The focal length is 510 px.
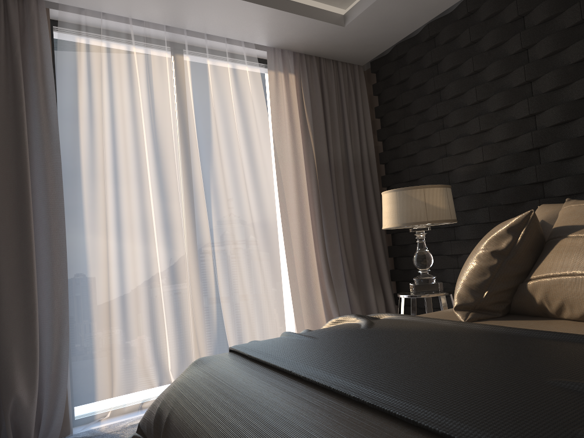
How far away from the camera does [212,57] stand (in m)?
3.74

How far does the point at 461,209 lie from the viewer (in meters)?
3.43

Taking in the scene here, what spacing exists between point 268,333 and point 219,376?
2188mm

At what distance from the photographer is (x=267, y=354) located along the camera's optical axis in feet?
5.26

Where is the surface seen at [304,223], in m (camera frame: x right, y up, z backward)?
(0.10, -0.04, -3.93)

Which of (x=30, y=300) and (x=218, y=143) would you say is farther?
(x=218, y=143)

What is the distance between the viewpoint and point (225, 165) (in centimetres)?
372

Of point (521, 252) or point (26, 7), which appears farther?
point (26, 7)

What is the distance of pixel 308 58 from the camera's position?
4160 millimetres

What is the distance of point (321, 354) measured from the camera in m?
1.46

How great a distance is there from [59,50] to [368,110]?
238cm

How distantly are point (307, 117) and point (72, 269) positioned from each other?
199 centimetres

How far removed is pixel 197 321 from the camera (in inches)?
139

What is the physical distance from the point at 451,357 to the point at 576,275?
588 millimetres

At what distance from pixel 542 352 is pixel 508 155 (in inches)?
84.3

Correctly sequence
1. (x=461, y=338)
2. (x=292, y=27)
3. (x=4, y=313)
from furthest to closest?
(x=292, y=27) → (x=4, y=313) → (x=461, y=338)

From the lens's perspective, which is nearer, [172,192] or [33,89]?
[33,89]

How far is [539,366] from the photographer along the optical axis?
1023 millimetres

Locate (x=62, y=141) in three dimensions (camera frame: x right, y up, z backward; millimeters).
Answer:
(-1322, 451, -3137)

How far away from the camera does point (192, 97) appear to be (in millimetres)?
3650

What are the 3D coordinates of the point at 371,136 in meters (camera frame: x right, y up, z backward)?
(0.69, 0.72, -4.41)

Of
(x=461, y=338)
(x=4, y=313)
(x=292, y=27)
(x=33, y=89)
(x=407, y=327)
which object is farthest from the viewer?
(x=292, y=27)

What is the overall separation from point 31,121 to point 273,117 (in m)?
1.60
